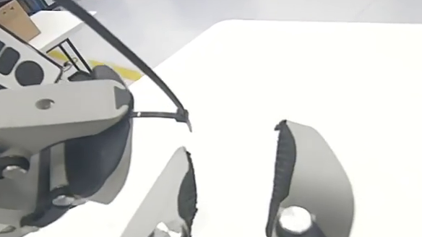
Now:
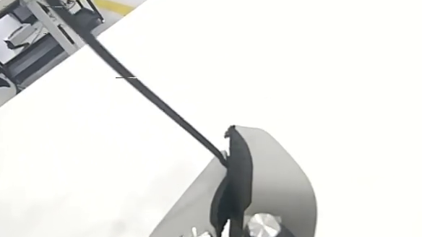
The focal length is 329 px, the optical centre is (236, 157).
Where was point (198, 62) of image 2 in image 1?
[198, 128]
